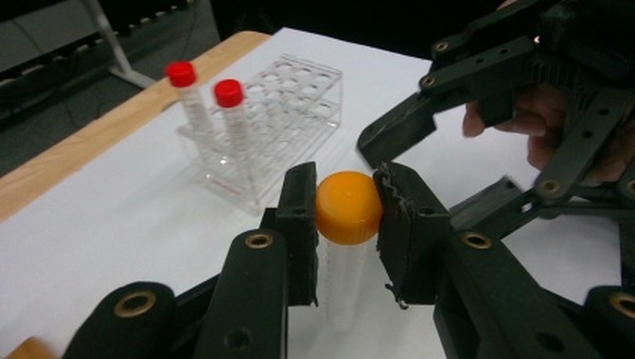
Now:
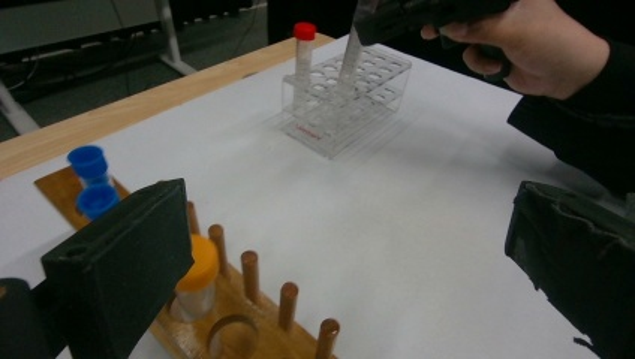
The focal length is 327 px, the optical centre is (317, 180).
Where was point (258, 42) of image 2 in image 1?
[212, 35]
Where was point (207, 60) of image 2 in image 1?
[161, 64]
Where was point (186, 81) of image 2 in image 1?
[95, 127]
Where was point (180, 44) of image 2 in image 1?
[128, 52]
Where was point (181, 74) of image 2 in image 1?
[136, 85]
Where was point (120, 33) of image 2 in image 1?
[61, 51]
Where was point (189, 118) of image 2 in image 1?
[88, 188]
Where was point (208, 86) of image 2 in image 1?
[121, 129]
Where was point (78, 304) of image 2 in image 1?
on the gripper
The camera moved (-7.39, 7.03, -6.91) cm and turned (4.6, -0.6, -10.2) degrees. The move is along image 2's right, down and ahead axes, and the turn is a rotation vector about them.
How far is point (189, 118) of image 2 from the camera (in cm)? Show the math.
Same point in image 1: (88, 188)
Lens distortion: small
Corrected for the turn = (88, 188) rotated by (-4.6, 0.6, 10.2) degrees = (93, 174)
Shift in x = 93 − 189 = -96 px
Pixels from centre = 93 − 317 = -224 px
Depth = (focal length × move right − pixels from centre × move ahead) ÷ shift = (327 × (-7.39) − (-224) × (-6.91)) ÷ (-96) = (-2416.53 − 1547.84) ÷ (-96) = -3964.37 ÷ (-96) = 41.3 cm
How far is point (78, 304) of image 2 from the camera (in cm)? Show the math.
Same point in image 1: it moves with the camera, so can't triangulate
Depth by eye ≈ 5.6 cm
